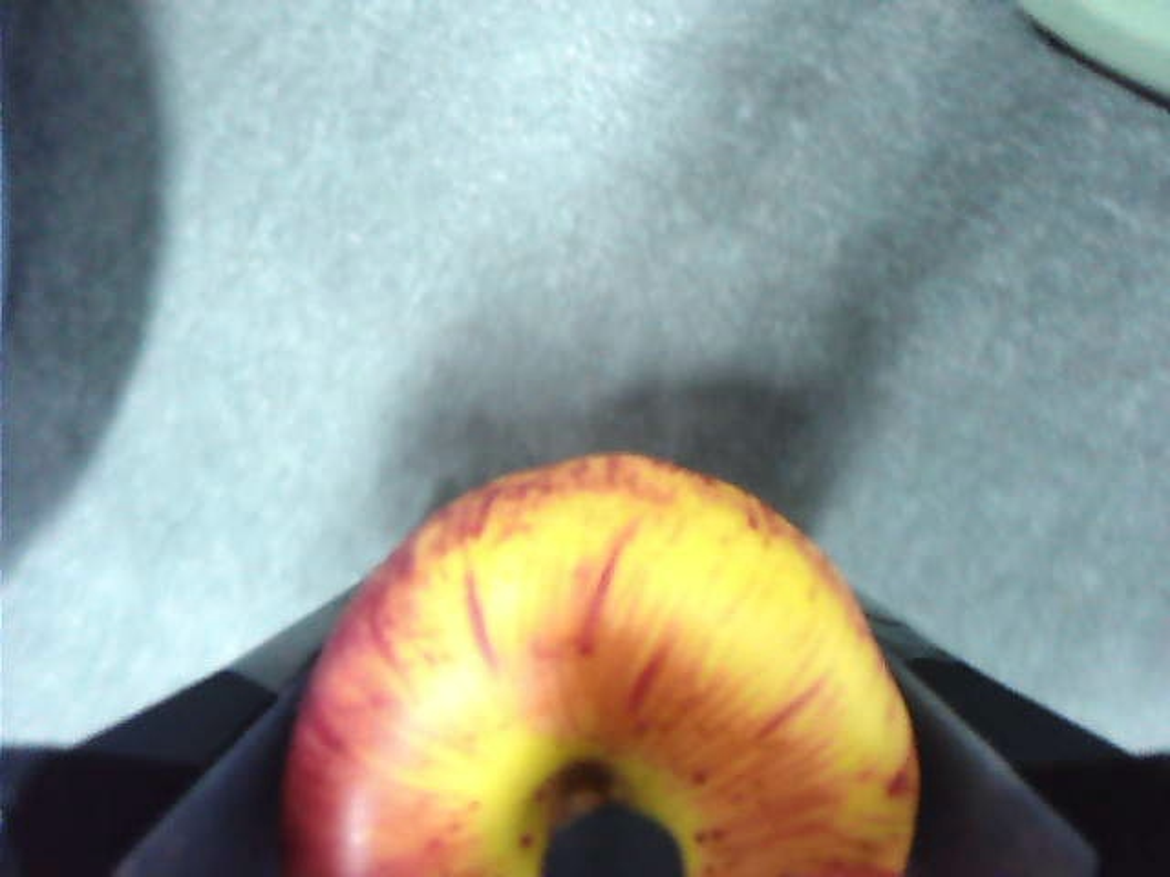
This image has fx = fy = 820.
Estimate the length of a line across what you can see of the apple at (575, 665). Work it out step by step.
True size: about 5.8 cm
Edges: (317, 665), (885, 665)
Apparent size = 885 - 317 = 568 px
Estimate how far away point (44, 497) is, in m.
0.138
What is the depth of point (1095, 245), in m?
0.134
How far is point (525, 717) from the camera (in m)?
0.075
